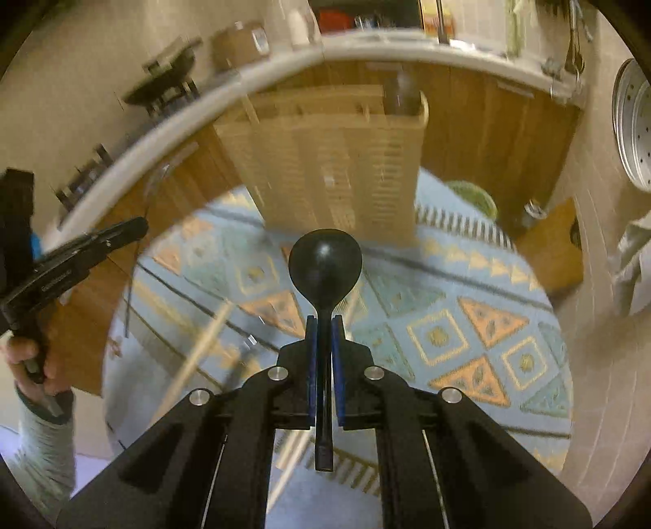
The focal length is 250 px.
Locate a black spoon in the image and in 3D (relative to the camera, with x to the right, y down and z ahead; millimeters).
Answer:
(324,265), at (0, 0, 122)

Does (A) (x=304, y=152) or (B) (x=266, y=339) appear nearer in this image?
(A) (x=304, y=152)

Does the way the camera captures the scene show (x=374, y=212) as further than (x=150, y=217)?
No

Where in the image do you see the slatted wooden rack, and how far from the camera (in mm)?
(334, 163), 221 mm

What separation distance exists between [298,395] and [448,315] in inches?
7.93

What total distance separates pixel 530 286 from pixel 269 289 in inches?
11.95

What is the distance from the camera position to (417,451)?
4.3 centimetres

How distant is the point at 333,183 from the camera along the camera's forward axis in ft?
0.802

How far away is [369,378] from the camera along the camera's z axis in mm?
73

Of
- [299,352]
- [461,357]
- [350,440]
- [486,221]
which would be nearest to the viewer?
[299,352]

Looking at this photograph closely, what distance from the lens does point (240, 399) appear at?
0.208ft

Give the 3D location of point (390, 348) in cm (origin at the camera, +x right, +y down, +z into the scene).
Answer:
(6.0, 7.8, 21.8)

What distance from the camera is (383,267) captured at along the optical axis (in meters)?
0.265

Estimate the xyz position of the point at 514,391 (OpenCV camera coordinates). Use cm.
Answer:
(18.1, 12.1, 16.6)

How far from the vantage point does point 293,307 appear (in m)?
0.258

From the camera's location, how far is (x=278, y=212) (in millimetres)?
313

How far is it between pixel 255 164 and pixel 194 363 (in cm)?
23.2

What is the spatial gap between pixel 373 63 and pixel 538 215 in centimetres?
89.8

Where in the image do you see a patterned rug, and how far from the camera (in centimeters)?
(448, 326), 21.8 centimeters

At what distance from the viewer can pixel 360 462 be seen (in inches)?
6.48
